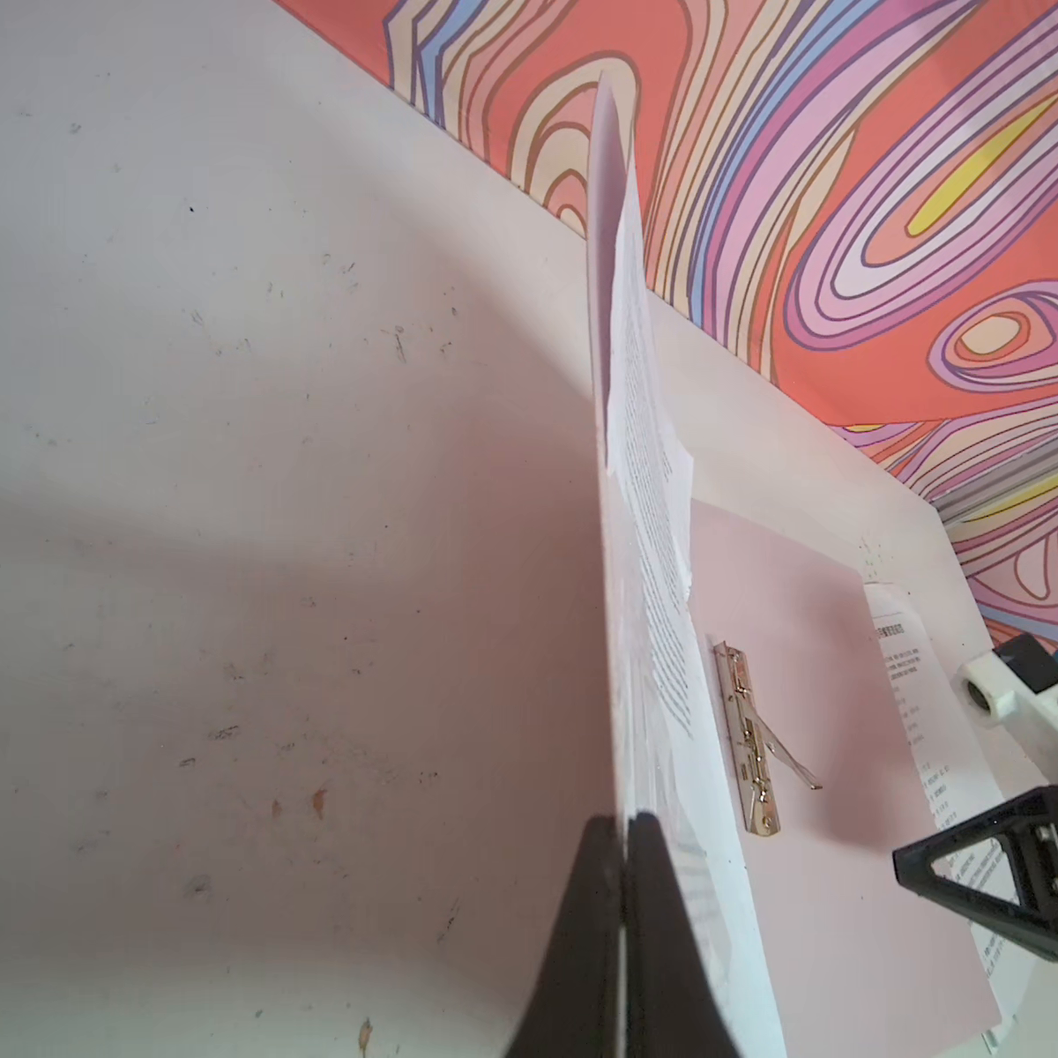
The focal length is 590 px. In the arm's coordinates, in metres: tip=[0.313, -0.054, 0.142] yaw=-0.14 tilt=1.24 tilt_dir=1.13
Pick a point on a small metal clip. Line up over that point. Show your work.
Small metal clip: at (754, 740)
Where the gripper would land: (307, 937)
Gap right in the image ≈ 0.224 m
Gap up in the image ≈ 0.100 m
Image right, in the arm's axes = (cos(yaw), sin(yaw)) = (cos(-0.14), sin(-0.14)) = (0.990, -0.140)
Image up, in the arm's axes = (-sin(yaw), cos(yaw)) = (0.140, 0.990)
Move = gap right × image right + gap up × image up = 0.224 × (0.990, -0.140) + 0.100 × (0.140, 0.990) = (0.236, 0.068) m
New position = tip + move = (0.313, -0.054) + (0.236, 0.068) = (0.549, 0.014) m
Distance to move = √(0.236² + 0.068²) = 0.246 m
Lined up to begin with (within 0.02 m)? 0.246 ≥ 0.02, so no
